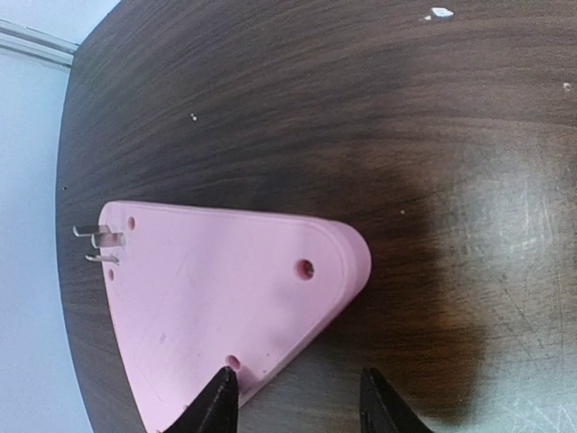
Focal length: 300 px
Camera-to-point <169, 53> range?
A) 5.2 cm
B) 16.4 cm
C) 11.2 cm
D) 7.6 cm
B
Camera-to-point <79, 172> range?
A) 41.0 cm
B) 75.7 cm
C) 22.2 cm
C
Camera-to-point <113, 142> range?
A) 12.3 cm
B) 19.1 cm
B
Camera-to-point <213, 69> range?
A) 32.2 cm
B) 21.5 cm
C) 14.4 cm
C
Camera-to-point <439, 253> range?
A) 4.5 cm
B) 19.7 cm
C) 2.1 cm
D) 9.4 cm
D
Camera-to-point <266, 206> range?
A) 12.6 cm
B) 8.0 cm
A
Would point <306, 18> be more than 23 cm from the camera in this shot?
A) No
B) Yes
A
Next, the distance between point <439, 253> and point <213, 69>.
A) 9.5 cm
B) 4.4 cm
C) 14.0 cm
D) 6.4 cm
C
